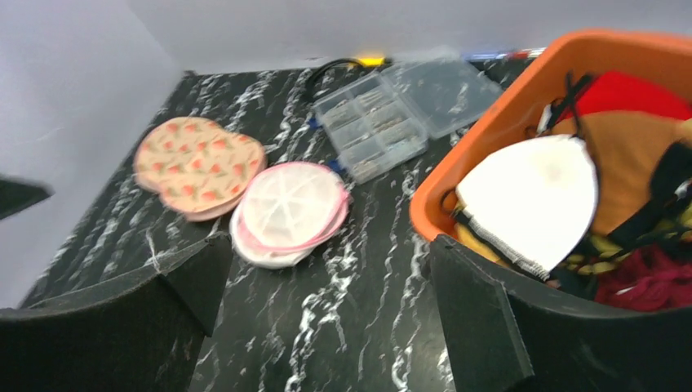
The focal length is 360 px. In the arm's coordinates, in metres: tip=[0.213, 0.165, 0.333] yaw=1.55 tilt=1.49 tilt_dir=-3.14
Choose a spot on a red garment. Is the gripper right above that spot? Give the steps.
Red garment: at (642, 287)
Where the gripper would land: (425, 369)
Offset right in the image ≈ 0.203 m
Offset up in the image ≈ 0.036 m
Image right, in the arm's axes = (cos(yaw), sin(yaw)) = (cos(1.55), sin(1.55)) = (0.021, 1.000)
Image up, in the arm's axes = (-sin(yaw), cos(yaw)) = (-1.000, 0.021)
Move = offset right × image right + offset up × image up = 0.203 × (0.021, 1.000) + 0.036 × (-1.000, 0.021) = (-0.032, 0.204) m
Target = tip + move = (0.213, 0.165) + (-0.032, 0.204) = (0.181, 0.369) m
Length of the move = √((-0.032)² + 0.204²) = 0.206 m
Lined up (within 0.02 m)? 0.206 ≥ 0.02, so no
